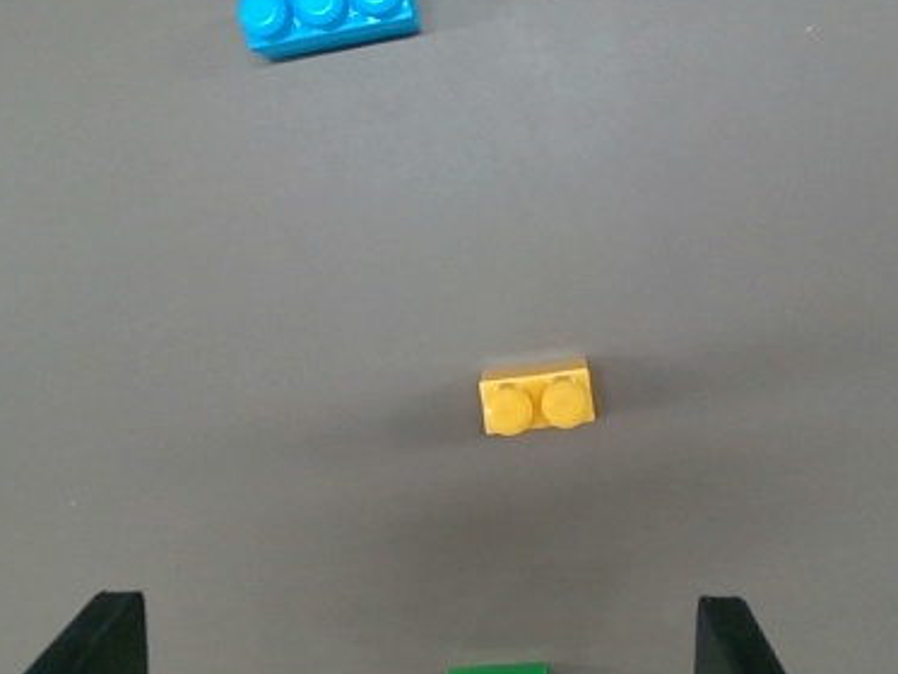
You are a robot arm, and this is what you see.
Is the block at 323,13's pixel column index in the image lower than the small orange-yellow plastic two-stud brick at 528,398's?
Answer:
Yes.
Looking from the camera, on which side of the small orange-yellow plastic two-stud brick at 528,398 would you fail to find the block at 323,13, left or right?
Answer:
Right.
